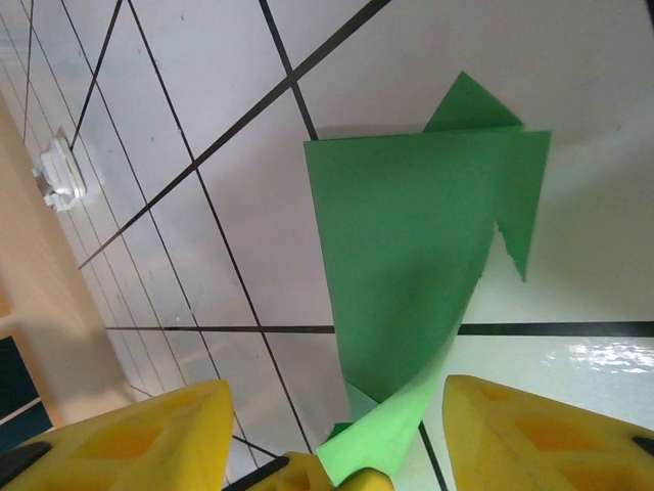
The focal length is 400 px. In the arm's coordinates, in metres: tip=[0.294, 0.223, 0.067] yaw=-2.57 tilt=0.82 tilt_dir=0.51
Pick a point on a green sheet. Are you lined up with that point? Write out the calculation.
Green sheet: at (410, 205)
Where the gripper would land if lowered vertically: (460, 308)
Error right in the picture ≈ -0.020 m
Error up in the picture ≈ 0.030 m
Picture right, in the arm's axes = (cos(yaw), sin(yaw)) = (cos(-2.57), sin(-2.57)) = (-0.841, -0.541)
Picture up, in the arm's axes = (-sin(yaw), cos(yaw)) = (0.541, -0.841)
Move = error right × picture right + error up × picture up = -0.020 × (-0.841, -0.541) + 0.030 × (0.541, -0.841) = (0.033, -0.014) m
New position = tip + move = (0.294, 0.223) + (0.033, -0.014) = (0.327, 0.209) m
Distance to move = √(0.033² + (-0.014)²) = 0.036 m
Lined up (within 0.02 m)? 0.036 ≥ 0.02, so no
